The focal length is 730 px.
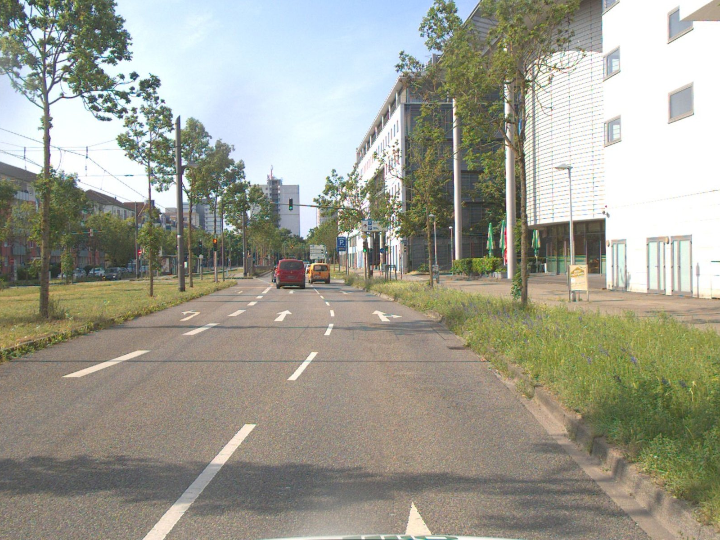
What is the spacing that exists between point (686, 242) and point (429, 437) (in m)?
23.7

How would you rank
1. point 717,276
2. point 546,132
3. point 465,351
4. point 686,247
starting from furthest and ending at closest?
point 546,132
point 686,247
point 717,276
point 465,351

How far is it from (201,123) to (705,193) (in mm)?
28178

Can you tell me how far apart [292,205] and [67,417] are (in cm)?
4680

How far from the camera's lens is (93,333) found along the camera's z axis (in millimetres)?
15016

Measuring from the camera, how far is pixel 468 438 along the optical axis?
6312mm

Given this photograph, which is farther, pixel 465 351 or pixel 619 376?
pixel 465 351

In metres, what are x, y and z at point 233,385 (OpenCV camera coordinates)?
(-1.53, 1.33, 8.81)

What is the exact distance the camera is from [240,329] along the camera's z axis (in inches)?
635

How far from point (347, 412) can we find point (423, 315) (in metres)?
13.4

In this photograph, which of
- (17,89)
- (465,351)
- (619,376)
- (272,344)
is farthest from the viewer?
(17,89)

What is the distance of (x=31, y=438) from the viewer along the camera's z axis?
6.14 m

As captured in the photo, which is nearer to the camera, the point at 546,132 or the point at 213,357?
the point at 213,357

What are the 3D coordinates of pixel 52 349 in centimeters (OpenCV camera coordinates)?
(-524, 130, 1241)

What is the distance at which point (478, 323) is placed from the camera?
14.6 meters

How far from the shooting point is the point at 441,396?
26.8ft

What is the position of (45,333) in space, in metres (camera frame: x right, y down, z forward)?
(-5.97, 1.15, 13.79)

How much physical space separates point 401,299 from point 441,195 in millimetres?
50611

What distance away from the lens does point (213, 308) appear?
23434 mm

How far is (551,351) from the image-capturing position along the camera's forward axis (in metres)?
9.07

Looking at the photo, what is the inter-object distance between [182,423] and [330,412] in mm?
1499

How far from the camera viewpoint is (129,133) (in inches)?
1219
